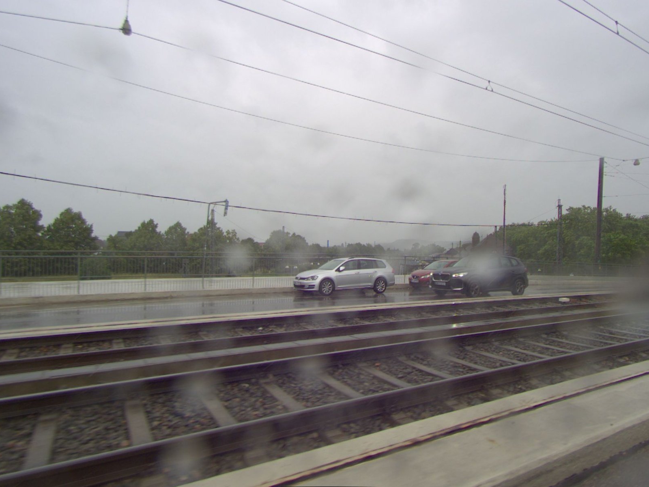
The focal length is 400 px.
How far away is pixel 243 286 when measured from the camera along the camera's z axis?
52.3 ft

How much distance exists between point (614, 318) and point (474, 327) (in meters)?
3.80

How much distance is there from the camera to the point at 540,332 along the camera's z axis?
7.12m

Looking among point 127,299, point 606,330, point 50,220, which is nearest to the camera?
point 606,330

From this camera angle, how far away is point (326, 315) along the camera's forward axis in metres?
8.63

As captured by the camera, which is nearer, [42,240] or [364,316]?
[364,316]

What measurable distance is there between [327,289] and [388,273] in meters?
3.14

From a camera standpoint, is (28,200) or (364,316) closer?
(364,316)

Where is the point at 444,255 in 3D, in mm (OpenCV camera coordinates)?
(8401, 781, 27866)

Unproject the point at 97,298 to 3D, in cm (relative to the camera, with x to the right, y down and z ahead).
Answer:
(-757, 177, 1345)

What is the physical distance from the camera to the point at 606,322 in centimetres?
828

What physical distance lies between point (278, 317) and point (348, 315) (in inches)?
65.9

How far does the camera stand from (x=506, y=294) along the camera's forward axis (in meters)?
13.2

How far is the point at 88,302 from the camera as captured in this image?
13256 mm

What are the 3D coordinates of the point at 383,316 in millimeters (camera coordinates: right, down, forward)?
(1312, 1567, 8854)

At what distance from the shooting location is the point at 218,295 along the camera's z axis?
1540cm

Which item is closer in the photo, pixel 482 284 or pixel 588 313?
pixel 588 313

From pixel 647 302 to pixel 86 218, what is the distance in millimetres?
80106

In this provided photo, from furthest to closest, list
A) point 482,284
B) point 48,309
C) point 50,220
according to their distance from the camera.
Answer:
1. point 50,220
2. point 482,284
3. point 48,309

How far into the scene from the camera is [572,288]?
15638 mm

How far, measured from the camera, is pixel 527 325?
726 centimetres

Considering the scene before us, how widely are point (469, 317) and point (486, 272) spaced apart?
7288mm

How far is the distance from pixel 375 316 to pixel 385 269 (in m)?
8.45
